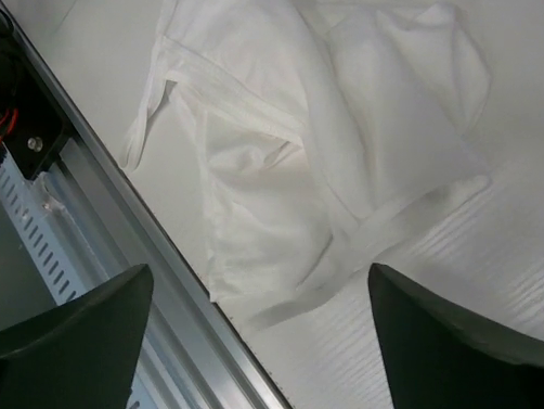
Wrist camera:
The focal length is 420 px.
What's the depth of point (439, 344) in this frame?
Options: 135 mm | 63 mm | 92 mm | 43 mm
92 mm

Which one is less deep in the scene, point (399, 399) or point (335, 23)?
Options: point (399, 399) | point (335, 23)
point (399, 399)

Estimate the real-world distance between point (439, 344) and point (220, 380).
Options: 226 mm | 136 mm | 374 mm
226 mm

How far from the camera would you say point (220, 380) is?
Options: 286 mm | 156 mm
286 mm

What's nearer the camera in this picture, point (523, 347) or point (313, 215)?
Options: point (313, 215) | point (523, 347)
point (523, 347)

How far is point (18, 387) from me, looking through this camera?
Options: 16 mm | 69 mm | 33 mm | 144 mm
69 mm

